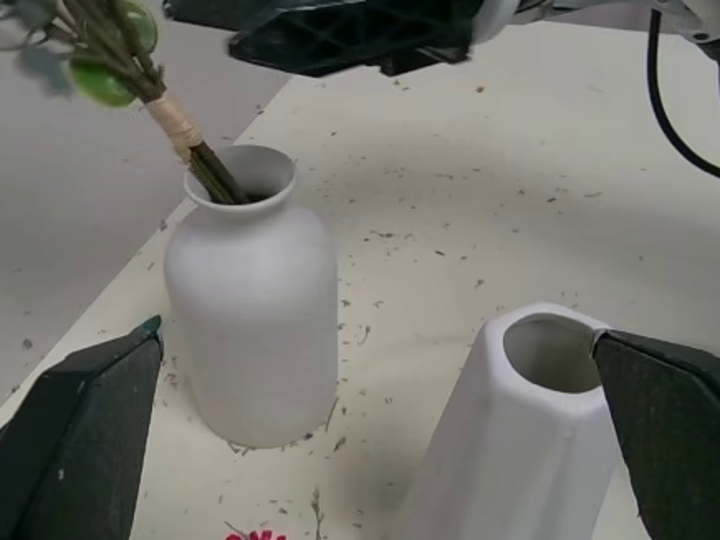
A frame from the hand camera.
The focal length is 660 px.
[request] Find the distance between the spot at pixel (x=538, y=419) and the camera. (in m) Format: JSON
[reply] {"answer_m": 0.170}
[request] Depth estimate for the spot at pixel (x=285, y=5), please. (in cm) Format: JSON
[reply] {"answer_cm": 19.3}
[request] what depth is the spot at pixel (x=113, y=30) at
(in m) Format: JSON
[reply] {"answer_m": 0.205}
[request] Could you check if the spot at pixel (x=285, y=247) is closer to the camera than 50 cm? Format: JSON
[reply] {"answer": true}
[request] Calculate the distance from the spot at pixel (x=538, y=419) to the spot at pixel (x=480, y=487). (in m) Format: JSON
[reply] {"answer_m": 0.033}
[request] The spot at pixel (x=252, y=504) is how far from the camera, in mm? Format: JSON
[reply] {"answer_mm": 289}
